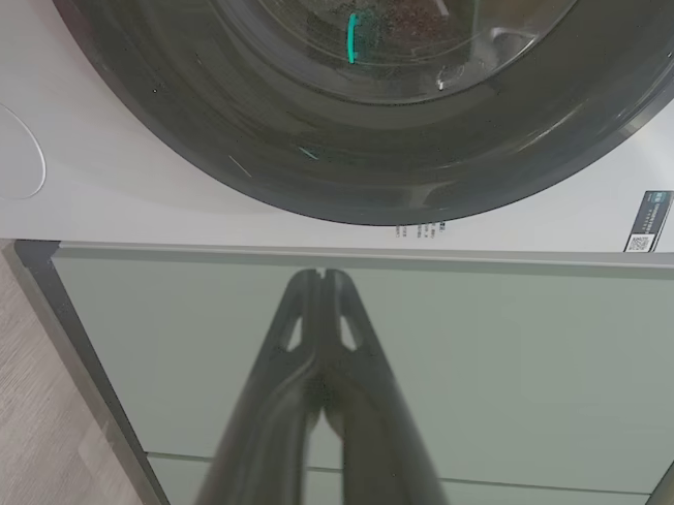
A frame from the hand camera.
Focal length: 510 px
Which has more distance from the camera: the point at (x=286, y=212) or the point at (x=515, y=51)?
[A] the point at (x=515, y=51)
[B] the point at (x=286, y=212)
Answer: [B]
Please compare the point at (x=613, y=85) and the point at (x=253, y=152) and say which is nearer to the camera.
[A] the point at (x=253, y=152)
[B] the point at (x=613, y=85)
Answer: [B]
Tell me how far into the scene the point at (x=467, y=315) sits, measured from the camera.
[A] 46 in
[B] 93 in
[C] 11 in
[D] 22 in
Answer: [D]
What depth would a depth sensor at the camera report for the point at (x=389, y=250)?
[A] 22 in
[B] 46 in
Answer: [A]
